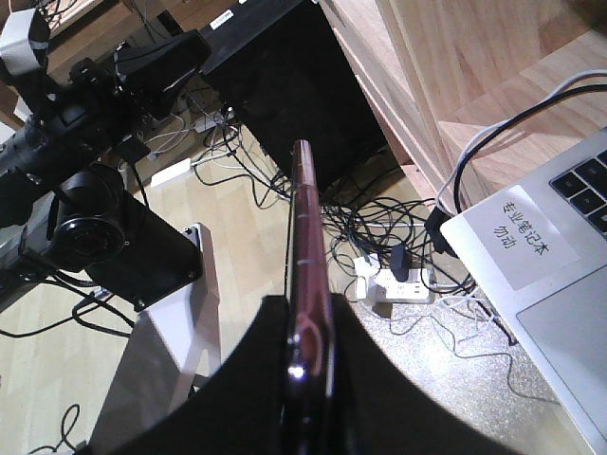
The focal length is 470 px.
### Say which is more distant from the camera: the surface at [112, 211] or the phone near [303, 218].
The surface at [112, 211] is the more distant one.

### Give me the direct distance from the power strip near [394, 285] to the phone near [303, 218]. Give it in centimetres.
Close to 120.3 cm.

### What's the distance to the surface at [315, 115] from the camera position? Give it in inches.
It's 54.3 in away.

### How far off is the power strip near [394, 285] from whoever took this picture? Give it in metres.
That's 1.262 m.

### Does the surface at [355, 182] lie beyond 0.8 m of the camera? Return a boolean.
True

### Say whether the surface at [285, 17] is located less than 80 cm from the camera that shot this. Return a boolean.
False

